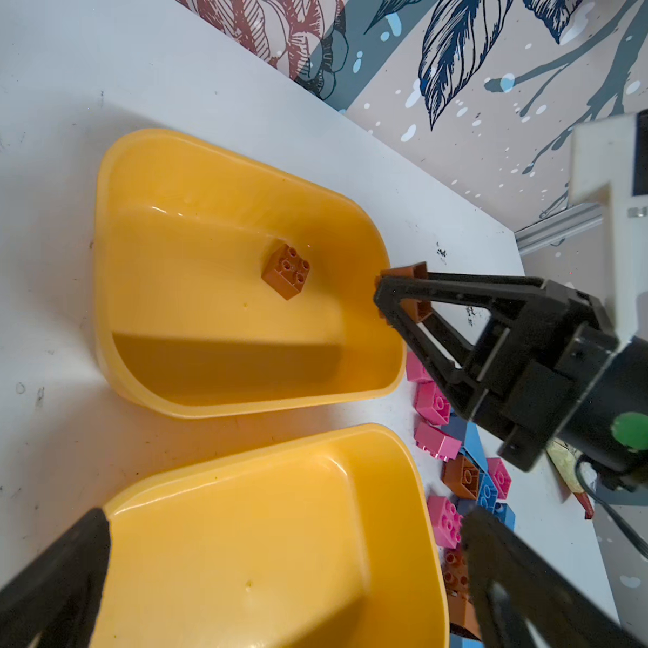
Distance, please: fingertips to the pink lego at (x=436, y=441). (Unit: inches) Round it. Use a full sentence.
Measured at the fingertips, my distance to the pink lego at (x=436, y=441) is 13 inches.
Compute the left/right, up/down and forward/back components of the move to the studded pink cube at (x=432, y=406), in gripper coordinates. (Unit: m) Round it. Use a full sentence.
It's 0.16 meters to the right, 0.17 meters down and 0.25 meters forward.
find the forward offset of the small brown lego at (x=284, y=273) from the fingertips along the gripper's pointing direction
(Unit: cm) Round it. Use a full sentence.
Depth-wise, along the approach, the small brown lego at (x=284, y=273) lies in front of the fingers by 23 centimeters.
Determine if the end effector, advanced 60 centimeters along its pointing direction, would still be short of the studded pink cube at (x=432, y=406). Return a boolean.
False
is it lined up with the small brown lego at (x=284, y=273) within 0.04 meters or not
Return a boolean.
True
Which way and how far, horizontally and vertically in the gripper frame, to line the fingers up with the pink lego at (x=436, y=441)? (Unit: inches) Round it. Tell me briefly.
Move 6 inches to the right and 8 inches down.
